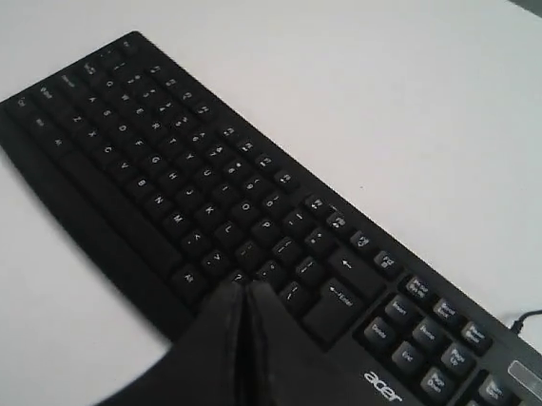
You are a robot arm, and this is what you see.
How far laterally do the gripper fingers have to travel to be aligned with the keyboard at pixel <177, 197> (centimetres)? Number only. Use signs: + is right.
Answer: -3.9
Estimate how much forward motion is left before the fingertips draw level with the keyboard at pixel <177, 197>. Use centimetres. Number only.
Answer: 19.2
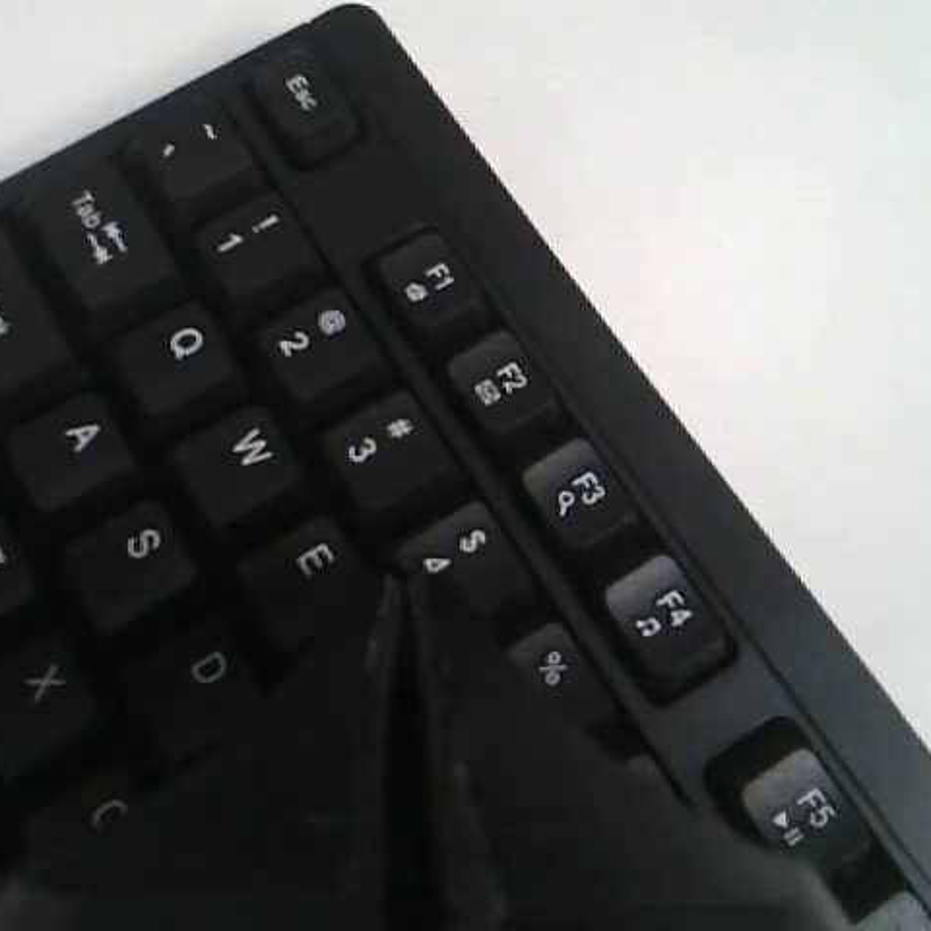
How far laterally do the gripper fingers have to travel to be aligned with the keyboard at pixel <251, 357> (centimetres)? Number only. Count right as positive.
Answer: -2.1
Estimate how much forward motion is left before the fingertips draw level with the keyboard at pixel <251, 357>. Use centimetres. Number only.
Answer: 3.4
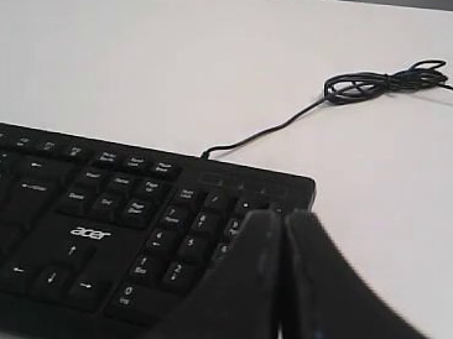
How far laterally do the gripper fingers have to travel to be aligned with the keyboard at pixel <58, 239> (centimetres)? Number only. Use signs: + is right.
Answer: -12.0
Estimate how much forward motion is left before the fingertips draw level with the keyboard at pixel <58, 239>. Use centimetres. Number only.
Answer: 19.8
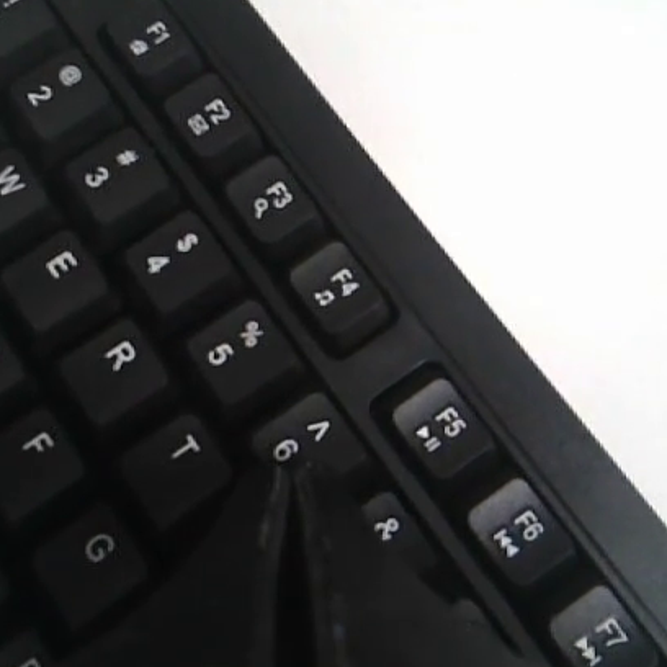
How far laterally do the gripper fingers have to travel to be aligned with the keyboard at pixel <87, 267> (centimetres)? Number only. Positive means right.
Answer: -3.4
Estimate how much forward motion is left before the fingertips draw level with the keyboard at pixel <87, 267>. Use centimetres. Number only.
Answer: 3.2
